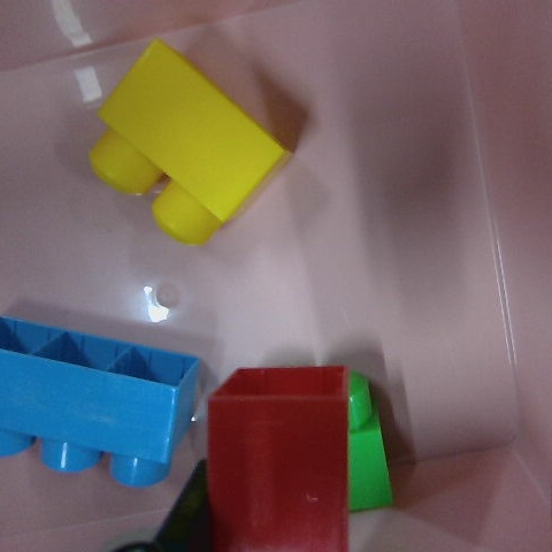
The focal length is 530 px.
How far ahead along the tool axis is the green block at (370, 489) from the TCP? Answer: roughly 7.2 cm
Camera view: the red block at (278, 420) left or right of the gripper? Answer: left
Before grasping the green block at (370, 489), what lateral and vertical alignment move is needed? Answer: left by 0.3 cm; down by 4.2 cm
For this image, determine the depth of the yellow two-stud block at (176, 127). Answer: roughly 20.5 cm
What left/right and up/down correction puts the yellow two-stud block at (176, 127) dead ahead of the jaws? Answer: left by 7.9 cm; up by 11.2 cm
How far in front of the tool tip does the blue block at (91, 396) sit along the gripper's pointing direction, ignoring sideways offset? Answer: roughly 6.4 cm
How much do the fingers need to go left or right to get in line with the blue block at (91, 396)? Answer: left by 12.0 cm
In the wrist camera's image, what's the vertical gap between the red block at (278, 420) and the gripper's pointing direction? Answer: up by 2.7 cm
